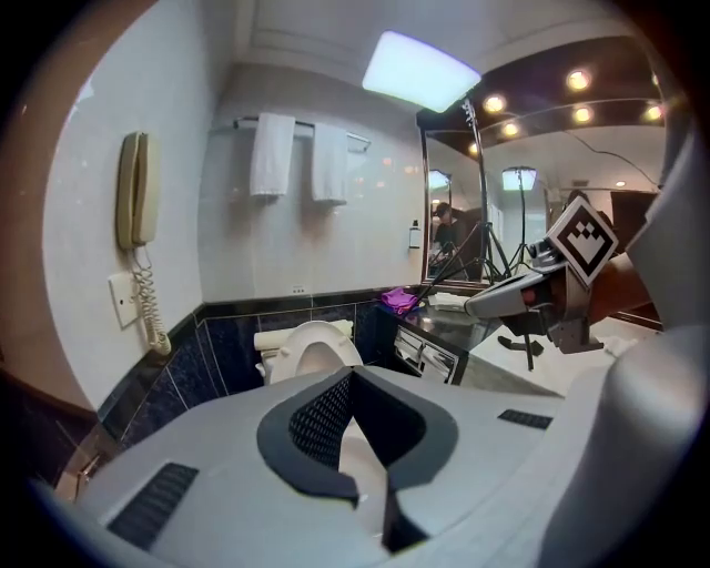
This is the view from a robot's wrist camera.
What is the distance between the camera and the spot at (256, 291)? I need it in cm.
Answer:
The spot at (256, 291) sits about 63.7 cm away.
Need to know if the spot at (300, 276) is further from the camera than the upright seat at pixel (308, 352). (yes/no)
Answer:
yes
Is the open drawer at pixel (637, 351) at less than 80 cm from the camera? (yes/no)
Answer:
This photo doesn't show any open drawer.
